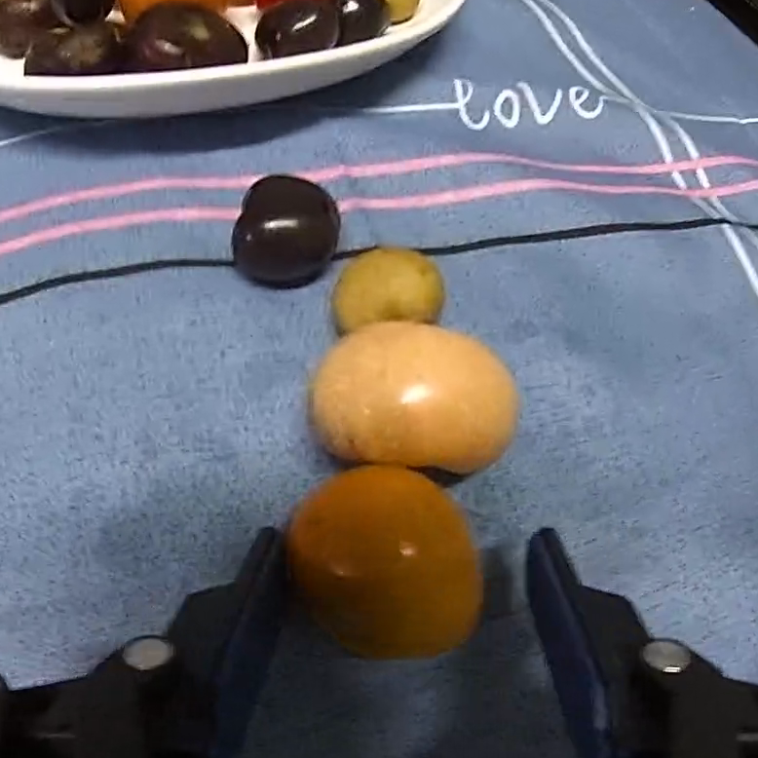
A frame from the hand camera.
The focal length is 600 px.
[request] If two balls were rolled at equal speed straight from the camera, one to the dark plum and one to the orange fruit at [387, 574], which object would be hit later, the orange fruit at [387, 574] or the dark plum?
[reply] The dark plum
[request] Suppose the photo is turned upside down. Does the small yellow-green fruit at [387, 286] end up nearer the bottom than the orange fruit at [387, 574]?
[reply] Yes
[request] Of the statements the orange fruit at [387, 574] is nearer or the dark plum is nearer, regarding closeness to the lens, which one is an error?
[reply] The dark plum is nearer
